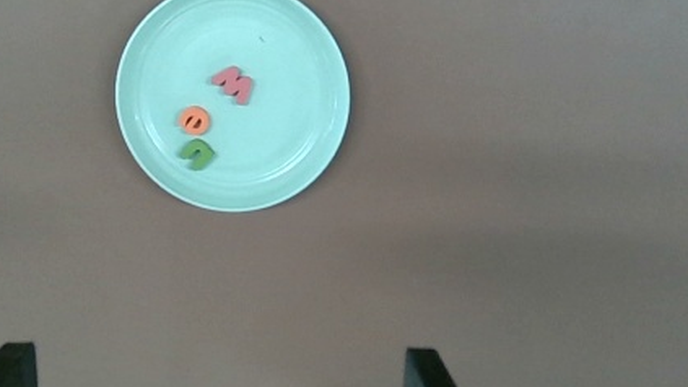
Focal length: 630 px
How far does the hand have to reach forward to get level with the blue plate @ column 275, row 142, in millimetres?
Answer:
400 mm
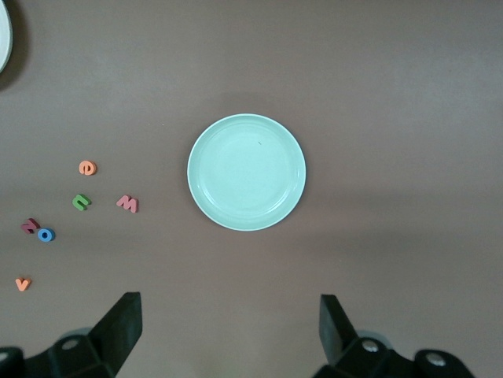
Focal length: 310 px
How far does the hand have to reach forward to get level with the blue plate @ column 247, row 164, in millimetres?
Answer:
373 mm
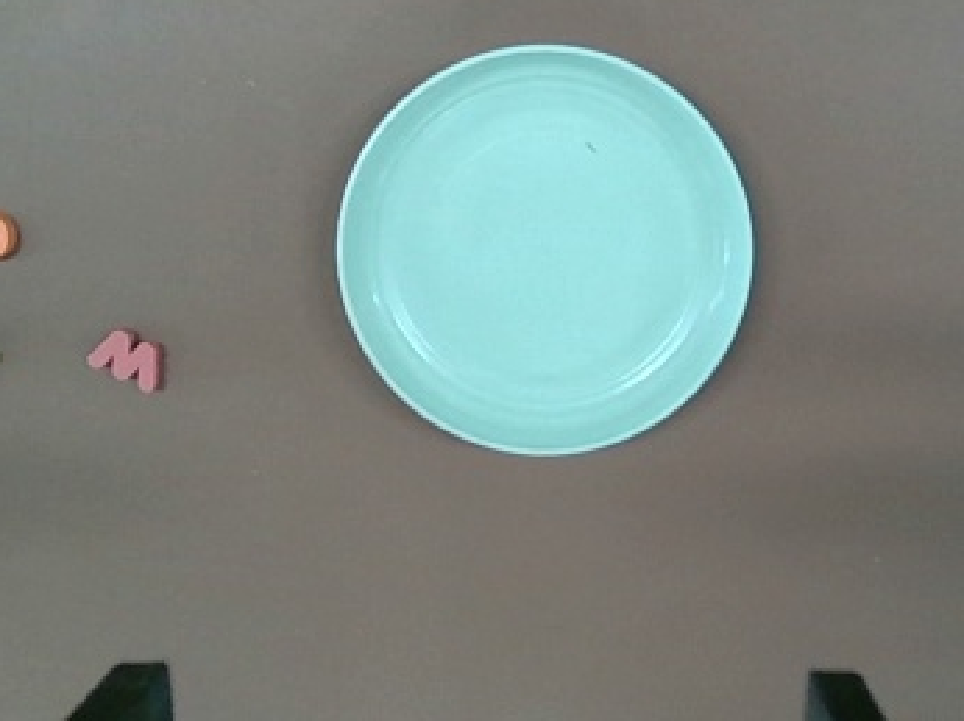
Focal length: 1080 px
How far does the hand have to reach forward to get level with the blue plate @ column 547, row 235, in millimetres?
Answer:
377 mm
